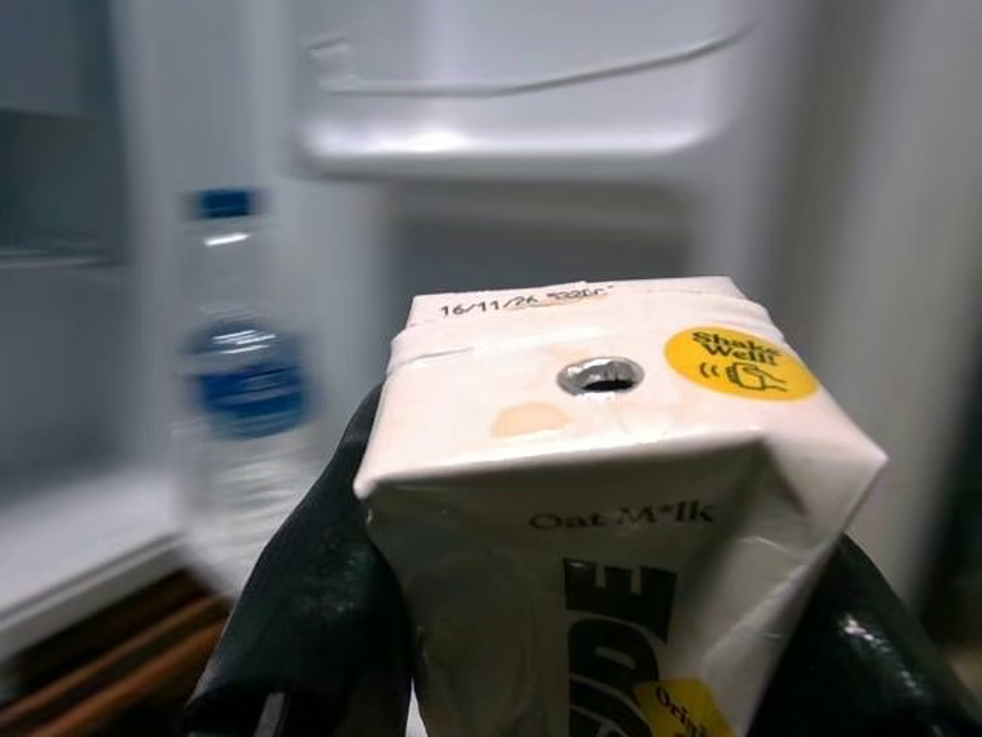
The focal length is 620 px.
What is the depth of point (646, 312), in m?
0.073
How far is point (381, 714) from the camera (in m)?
0.061
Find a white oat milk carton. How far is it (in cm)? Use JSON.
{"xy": [611, 482], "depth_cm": 5.5}
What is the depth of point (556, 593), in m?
0.061
